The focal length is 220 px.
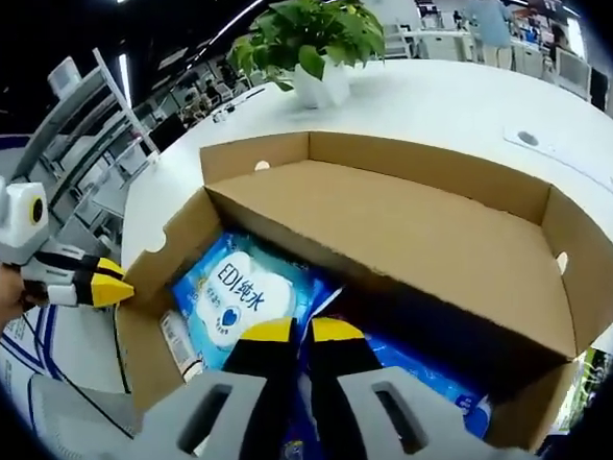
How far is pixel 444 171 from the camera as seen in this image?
170mm

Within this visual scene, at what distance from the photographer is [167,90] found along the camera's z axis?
13.451ft

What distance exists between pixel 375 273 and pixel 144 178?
1.235 m

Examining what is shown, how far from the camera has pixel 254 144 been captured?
229 mm

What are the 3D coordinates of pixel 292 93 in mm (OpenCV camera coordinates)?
(-51, -517, 718)

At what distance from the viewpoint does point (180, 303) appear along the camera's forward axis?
193mm

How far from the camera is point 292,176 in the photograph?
21.3cm

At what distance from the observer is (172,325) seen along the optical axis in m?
0.178

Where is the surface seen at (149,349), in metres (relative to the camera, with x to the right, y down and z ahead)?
(-0.136, 0.108, 0.134)

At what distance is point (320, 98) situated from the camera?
0.461 m

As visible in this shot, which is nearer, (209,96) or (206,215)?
(206,215)

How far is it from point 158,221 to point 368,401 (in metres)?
0.532

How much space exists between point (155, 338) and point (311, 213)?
7.52 inches

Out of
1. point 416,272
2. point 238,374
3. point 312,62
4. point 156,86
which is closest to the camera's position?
point 238,374

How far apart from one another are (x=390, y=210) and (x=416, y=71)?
65.9 centimetres

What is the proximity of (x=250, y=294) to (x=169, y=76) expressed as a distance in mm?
6630

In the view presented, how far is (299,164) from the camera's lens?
0.872ft

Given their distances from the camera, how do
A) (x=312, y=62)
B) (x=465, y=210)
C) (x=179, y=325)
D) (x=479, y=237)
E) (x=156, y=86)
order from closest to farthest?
1. (x=479, y=237)
2. (x=465, y=210)
3. (x=179, y=325)
4. (x=312, y=62)
5. (x=156, y=86)

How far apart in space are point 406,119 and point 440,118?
0.063 m

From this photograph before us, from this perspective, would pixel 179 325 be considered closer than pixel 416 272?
No

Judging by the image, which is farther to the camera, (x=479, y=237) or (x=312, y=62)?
(x=312, y=62)

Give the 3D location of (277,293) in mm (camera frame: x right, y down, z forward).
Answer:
(-20, 44, 147)

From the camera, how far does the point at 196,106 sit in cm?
404.6
